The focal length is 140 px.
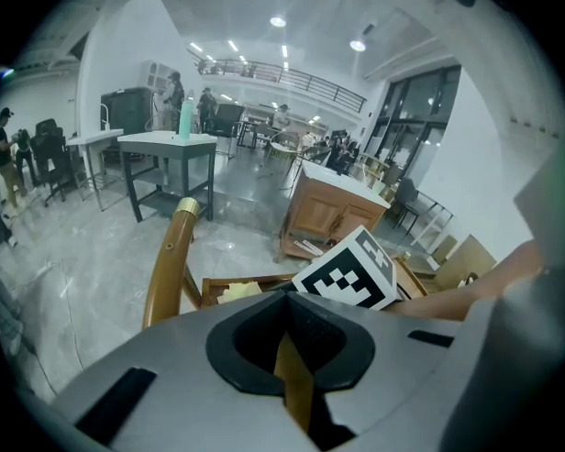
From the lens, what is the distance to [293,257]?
1254 mm

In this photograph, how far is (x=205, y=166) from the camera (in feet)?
3.37

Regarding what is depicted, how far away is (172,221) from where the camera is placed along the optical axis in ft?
0.44

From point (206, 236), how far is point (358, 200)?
1221mm

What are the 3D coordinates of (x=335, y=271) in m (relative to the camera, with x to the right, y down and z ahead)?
(0.044, 0.039, 0.109)

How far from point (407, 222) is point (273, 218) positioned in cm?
241.6

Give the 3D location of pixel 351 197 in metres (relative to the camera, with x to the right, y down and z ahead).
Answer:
(0.416, -0.171, 0.773)

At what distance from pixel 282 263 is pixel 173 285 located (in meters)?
1.11

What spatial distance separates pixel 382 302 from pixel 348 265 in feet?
0.14

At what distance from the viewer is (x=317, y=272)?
0.12 m

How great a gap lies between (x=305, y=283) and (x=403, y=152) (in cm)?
470.4

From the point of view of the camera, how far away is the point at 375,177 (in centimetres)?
251.6

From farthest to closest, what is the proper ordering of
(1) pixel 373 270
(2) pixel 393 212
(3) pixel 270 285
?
(2) pixel 393 212, (3) pixel 270 285, (1) pixel 373 270

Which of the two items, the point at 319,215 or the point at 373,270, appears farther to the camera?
the point at 319,215

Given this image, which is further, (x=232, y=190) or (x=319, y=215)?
(x=232, y=190)

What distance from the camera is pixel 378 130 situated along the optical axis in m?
3.80

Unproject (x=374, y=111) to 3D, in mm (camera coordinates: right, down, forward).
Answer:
(3365, -4199, 3611)

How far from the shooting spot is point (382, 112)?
11.367 feet

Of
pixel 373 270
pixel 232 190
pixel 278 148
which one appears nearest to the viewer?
pixel 373 270

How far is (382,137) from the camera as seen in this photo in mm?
3542

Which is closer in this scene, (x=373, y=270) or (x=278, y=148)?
(x=373, y=270)

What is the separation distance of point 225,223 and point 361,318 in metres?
1.44

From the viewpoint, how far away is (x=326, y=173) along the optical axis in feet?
2.95
